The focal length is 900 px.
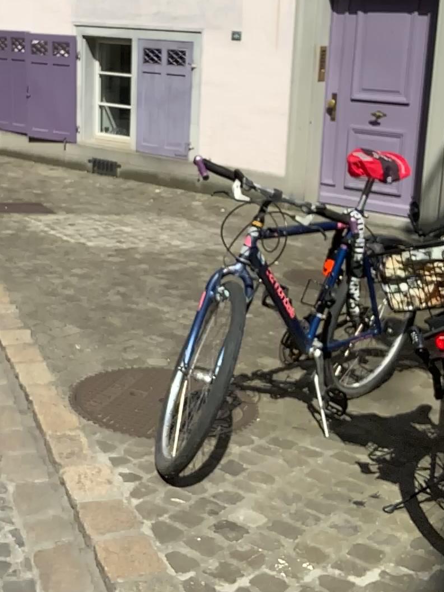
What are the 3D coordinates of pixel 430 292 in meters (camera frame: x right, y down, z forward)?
(0.58, -0.01, 2.56)

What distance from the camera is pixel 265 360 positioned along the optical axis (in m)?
3.94

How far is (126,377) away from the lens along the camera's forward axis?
373 cm

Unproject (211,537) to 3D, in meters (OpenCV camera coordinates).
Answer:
(-0.03, 0.67, 2.59)

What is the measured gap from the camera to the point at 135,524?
2620 mm

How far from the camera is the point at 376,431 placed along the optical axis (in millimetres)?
3423

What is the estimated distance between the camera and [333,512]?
2806 mm

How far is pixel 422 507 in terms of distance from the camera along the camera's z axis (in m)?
2.92

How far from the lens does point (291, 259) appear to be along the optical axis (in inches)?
125

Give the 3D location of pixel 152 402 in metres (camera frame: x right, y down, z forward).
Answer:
(-0.27, 0.41, 3.50)

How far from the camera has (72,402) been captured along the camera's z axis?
3458 millimetres

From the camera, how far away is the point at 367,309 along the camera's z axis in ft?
11.1
